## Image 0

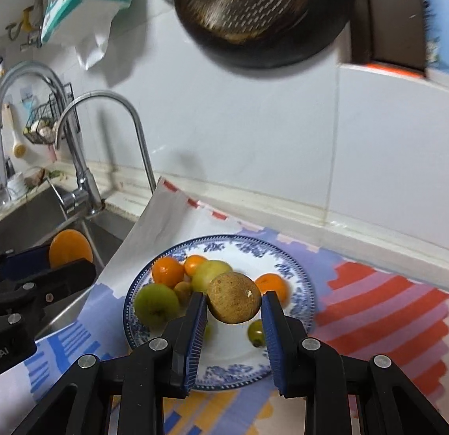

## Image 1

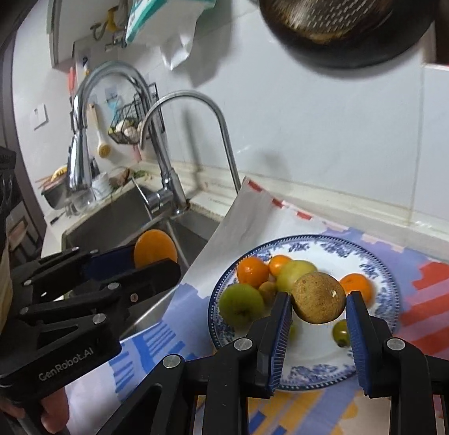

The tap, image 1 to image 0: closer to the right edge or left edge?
left edge
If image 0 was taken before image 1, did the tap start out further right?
no
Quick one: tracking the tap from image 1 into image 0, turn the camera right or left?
left
